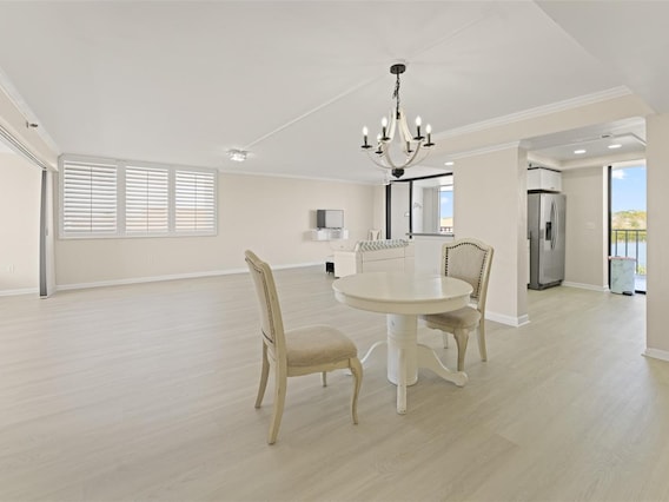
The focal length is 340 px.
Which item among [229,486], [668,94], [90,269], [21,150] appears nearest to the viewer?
[229,486]

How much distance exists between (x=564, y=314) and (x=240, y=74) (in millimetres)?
4725

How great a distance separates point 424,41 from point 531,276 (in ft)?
16.7

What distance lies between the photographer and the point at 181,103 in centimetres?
362

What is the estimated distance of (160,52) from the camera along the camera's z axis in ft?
8.38

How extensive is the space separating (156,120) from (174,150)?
185 cm

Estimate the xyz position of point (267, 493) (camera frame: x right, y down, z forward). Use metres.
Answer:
(-0.30, 1.08, 1.54)

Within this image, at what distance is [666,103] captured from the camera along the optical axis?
8.81 feet

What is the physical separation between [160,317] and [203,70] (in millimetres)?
3081

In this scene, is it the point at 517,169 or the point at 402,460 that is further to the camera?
the point at 517,169

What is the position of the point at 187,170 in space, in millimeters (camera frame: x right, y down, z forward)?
(-3191, -1757, 7553)

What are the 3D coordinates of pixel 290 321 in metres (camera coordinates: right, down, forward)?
(-0.55, 0.88, 4.32)

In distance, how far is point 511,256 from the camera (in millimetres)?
4010

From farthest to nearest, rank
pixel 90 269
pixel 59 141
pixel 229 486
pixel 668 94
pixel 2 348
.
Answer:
pixel 90 269 → pixel 59 141 → pixel 2 348 → pixel 668 94 → pixel 229 486

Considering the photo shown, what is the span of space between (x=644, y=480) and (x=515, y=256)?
267 cm

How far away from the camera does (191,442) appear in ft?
6.27

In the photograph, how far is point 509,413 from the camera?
216 centimetres

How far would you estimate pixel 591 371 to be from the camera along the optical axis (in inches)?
107

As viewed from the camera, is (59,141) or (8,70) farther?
(59,141)

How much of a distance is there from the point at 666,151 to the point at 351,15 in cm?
293

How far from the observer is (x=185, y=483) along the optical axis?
1604mm

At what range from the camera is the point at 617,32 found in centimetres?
169

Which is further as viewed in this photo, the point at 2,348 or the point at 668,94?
the point at 2,348
